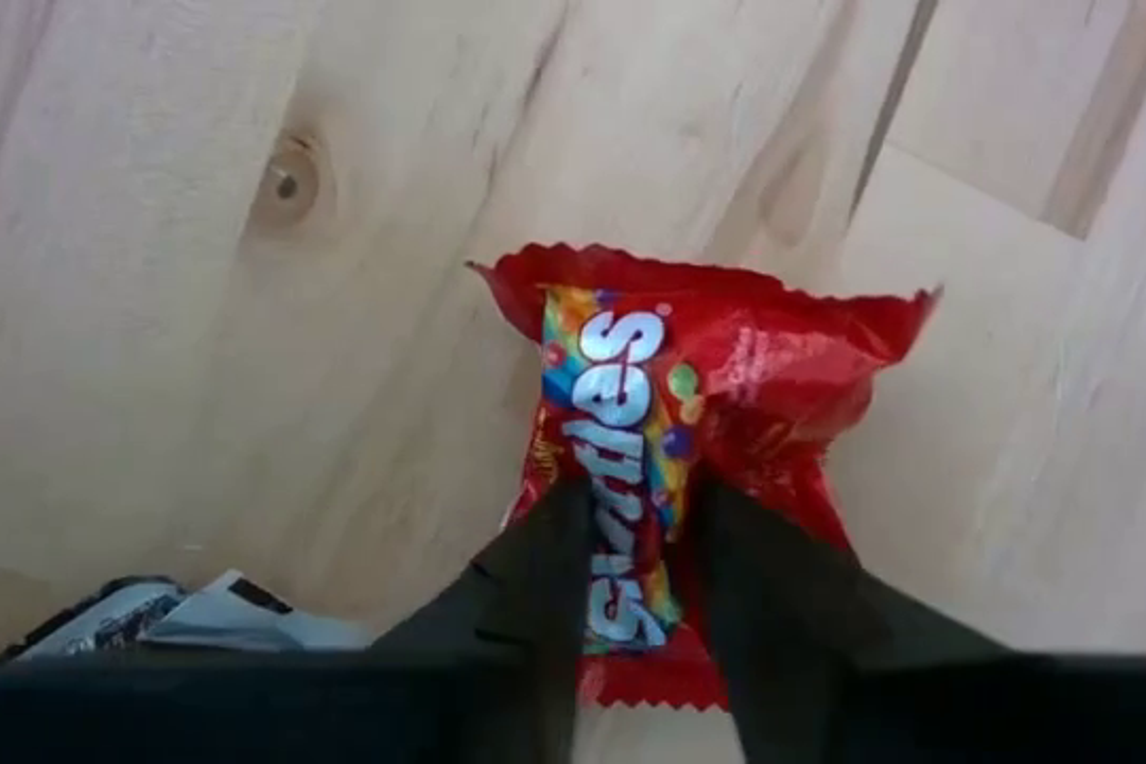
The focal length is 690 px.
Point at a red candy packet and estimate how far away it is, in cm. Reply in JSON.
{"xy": [709, 368], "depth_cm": 8.6}
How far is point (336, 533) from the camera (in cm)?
10.0
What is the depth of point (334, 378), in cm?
9.7
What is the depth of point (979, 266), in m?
0.112
